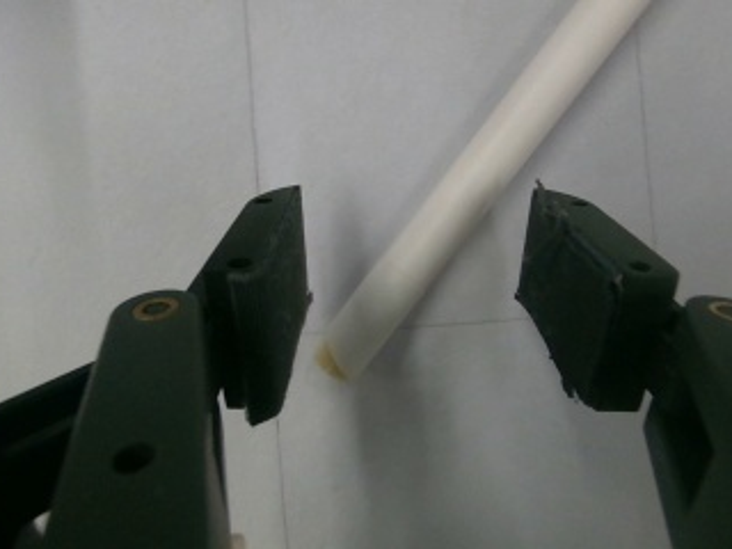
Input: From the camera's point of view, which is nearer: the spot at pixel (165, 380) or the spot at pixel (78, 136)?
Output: the spot at pixel (165, 380)
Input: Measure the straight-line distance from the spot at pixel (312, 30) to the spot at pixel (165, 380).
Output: about 9.4cm
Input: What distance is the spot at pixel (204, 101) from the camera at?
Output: about 12.5cm
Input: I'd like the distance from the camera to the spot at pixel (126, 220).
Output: about 12.9cm
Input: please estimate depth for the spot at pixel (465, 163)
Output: about 10.9cm
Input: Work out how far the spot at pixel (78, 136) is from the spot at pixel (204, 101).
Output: about 3.6cm
